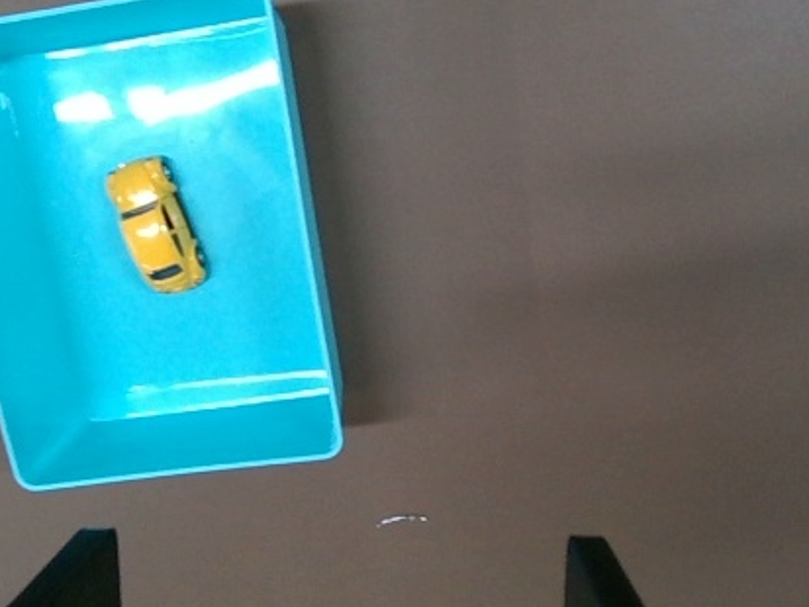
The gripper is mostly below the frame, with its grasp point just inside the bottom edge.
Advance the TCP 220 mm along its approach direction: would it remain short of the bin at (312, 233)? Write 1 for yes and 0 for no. 1
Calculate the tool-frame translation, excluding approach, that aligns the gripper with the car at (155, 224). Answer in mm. It's 165 mm left and 78 mm up in the gripper's frame.
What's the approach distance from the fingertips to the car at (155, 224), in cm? Something like 40.4 cm.
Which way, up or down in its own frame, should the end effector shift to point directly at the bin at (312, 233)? It's up.
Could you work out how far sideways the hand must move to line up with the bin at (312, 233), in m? Estimate: 0.048 m left.
